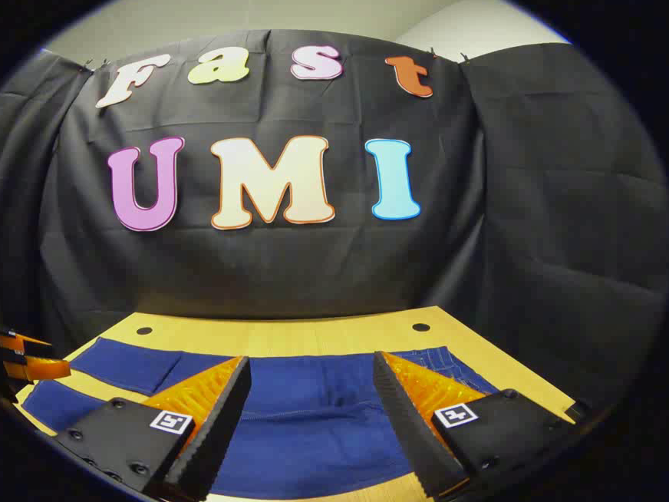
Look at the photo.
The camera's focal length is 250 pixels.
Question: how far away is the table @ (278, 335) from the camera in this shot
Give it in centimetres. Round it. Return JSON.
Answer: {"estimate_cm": 62}

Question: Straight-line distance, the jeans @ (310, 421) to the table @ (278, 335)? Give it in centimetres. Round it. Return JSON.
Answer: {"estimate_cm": 33}

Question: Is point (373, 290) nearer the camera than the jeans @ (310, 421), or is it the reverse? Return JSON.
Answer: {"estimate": "jeans @ (310, 421)"}

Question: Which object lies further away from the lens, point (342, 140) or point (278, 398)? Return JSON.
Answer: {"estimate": "point (342, 140)"}

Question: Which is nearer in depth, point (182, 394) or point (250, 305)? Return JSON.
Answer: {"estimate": "point (182, 394)"}

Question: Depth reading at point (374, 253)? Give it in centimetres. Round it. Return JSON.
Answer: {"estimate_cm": 80}

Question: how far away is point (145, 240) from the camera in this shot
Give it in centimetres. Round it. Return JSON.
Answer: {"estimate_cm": 64}

